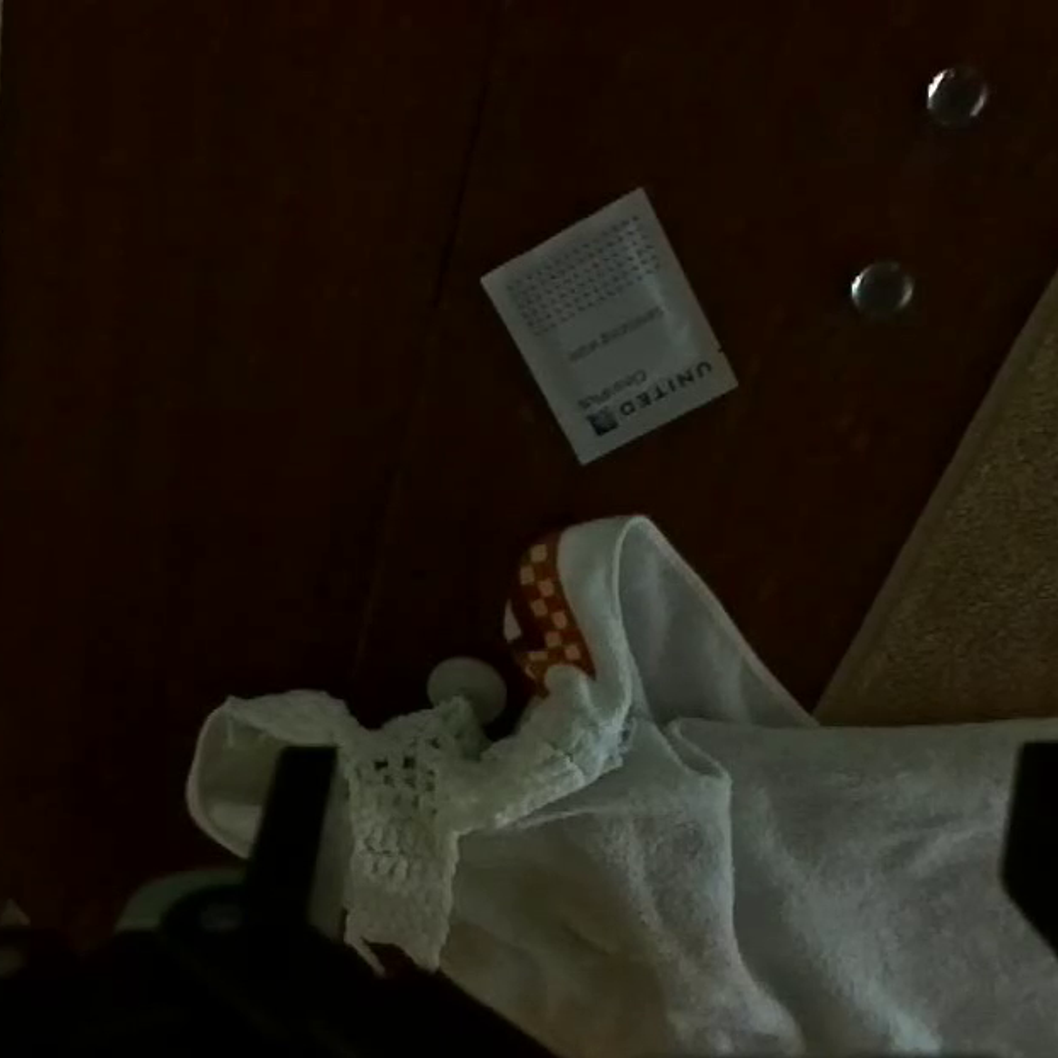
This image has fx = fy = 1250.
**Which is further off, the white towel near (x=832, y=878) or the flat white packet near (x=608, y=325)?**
Probably the white towel.

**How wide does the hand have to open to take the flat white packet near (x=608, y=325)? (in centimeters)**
I'd estimate 6.4 cm.

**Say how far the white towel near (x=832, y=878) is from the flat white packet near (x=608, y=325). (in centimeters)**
Somewhere around 25.4 cm.

